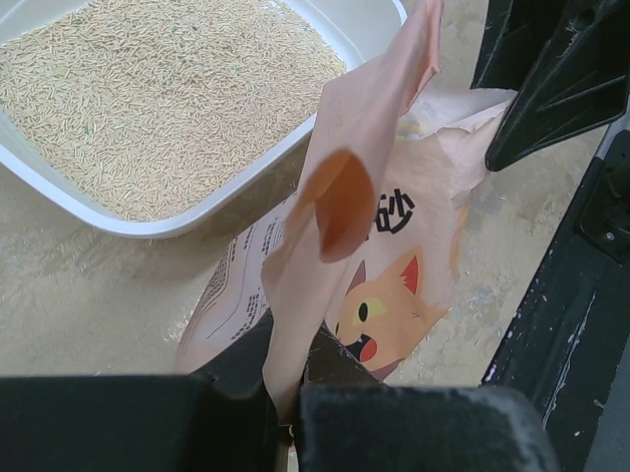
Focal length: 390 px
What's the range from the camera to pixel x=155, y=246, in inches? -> 12.5 inches
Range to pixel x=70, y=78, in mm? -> 343 millimetres
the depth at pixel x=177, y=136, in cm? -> 34.7 centimetres
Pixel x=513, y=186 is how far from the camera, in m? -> 0.440 metres
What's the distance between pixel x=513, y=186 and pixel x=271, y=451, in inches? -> 17.8 inches
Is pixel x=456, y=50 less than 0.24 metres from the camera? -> no
